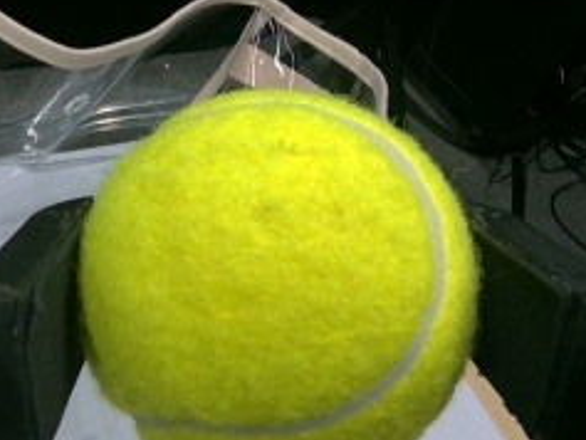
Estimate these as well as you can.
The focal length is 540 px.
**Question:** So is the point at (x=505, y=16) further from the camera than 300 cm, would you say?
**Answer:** no

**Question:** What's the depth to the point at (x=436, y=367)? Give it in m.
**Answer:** ~0.078 m

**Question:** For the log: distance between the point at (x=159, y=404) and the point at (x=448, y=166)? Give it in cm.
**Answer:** ~159.3 cm

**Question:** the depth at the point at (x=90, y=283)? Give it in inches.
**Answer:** ~3.1 in

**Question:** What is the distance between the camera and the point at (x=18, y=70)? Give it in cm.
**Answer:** ~26.0 cm

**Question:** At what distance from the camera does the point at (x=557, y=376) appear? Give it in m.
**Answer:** ~0.075 m

